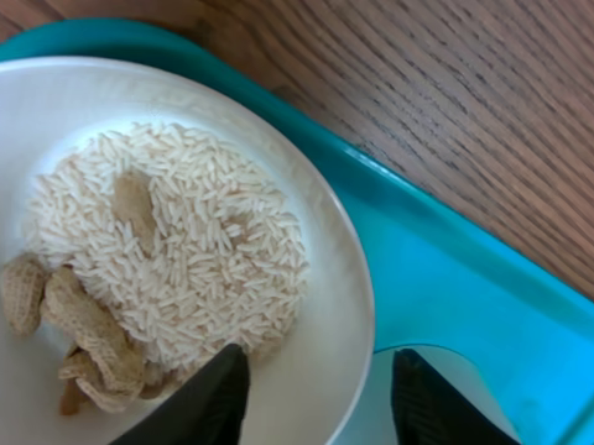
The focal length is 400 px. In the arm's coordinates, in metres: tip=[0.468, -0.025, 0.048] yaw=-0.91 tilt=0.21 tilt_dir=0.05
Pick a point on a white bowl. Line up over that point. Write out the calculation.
White bowl: pixel (14, 110)
Spot straight below the gripper: (305, 296)
Offset right in the image ≈ -0.070 m
Offset up in the image ≈ 0.058 m
Image right, in the arm's axes = (cos(yaw), sin(yaw)) = (cos(-0.91), sin(-0.91)) = (0.614, -0.790)
Image up, in the arm's axes = (-sin(yaw), cos(yaw)) = (0.790, 0.614)
Move = offset right · image right + offset up · image up = -0.070 · (0.614, -0.790) + 0.058 · (0.790, 0.614) = (0.003, 0.091) m
Target = tip + move = (0.468, -0.025) + (0.003, 0.091) = (0.471, 0.066) m
Distance to move = √(0.003² + 0.091²) = 0.091 m
Lined up before moving (within 0.02 m)? 0.091 ≥ 0.02, so no
